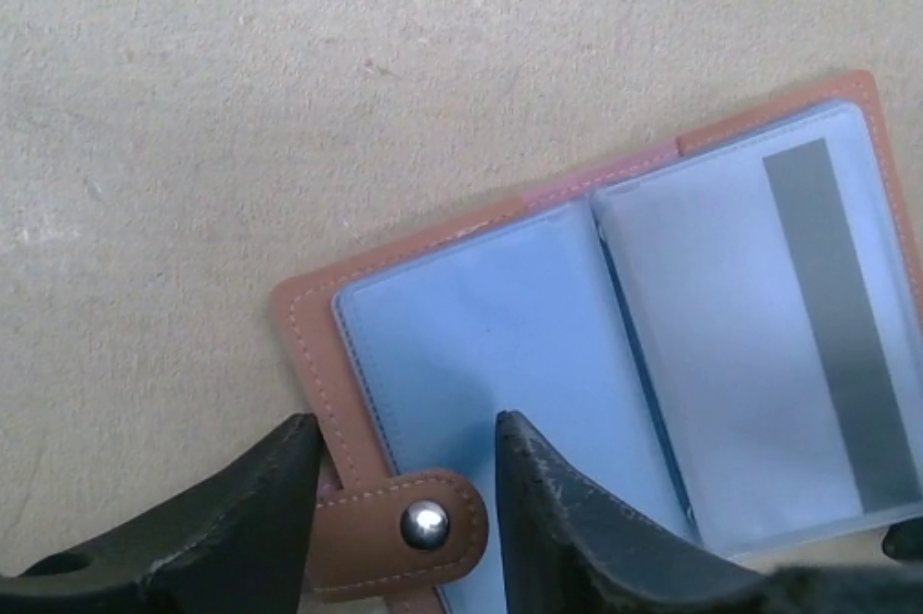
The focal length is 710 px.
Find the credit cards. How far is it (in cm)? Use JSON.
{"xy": [746, 349], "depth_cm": 15.5}
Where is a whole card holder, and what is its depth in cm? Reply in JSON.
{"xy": [490, 331], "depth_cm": 15.3}
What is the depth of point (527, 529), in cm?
9.7
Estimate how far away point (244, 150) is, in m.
0.14
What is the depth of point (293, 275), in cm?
15.0
